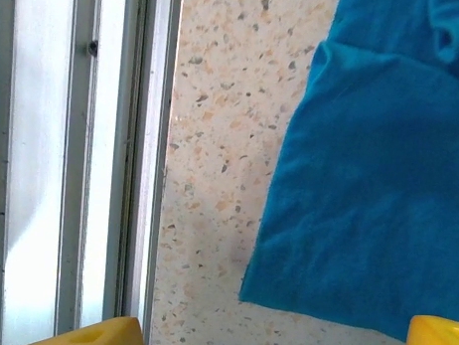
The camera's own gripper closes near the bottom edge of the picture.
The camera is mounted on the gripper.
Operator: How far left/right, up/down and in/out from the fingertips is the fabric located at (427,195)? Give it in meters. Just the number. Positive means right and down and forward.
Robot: (0.059, -0.006, 0.064)
